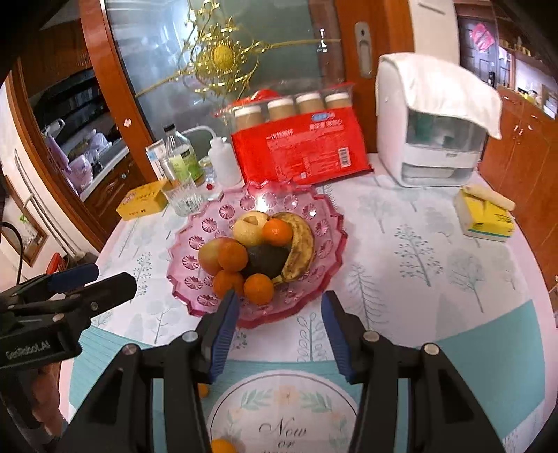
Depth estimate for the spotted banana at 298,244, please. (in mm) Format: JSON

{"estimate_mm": 305}

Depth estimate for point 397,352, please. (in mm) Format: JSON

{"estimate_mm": 68}

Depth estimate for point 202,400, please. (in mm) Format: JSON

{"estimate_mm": 221}

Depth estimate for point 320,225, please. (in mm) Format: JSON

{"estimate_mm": 333}

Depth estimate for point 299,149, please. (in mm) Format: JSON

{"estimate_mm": 400}

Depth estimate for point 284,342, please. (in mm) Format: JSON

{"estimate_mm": 268}

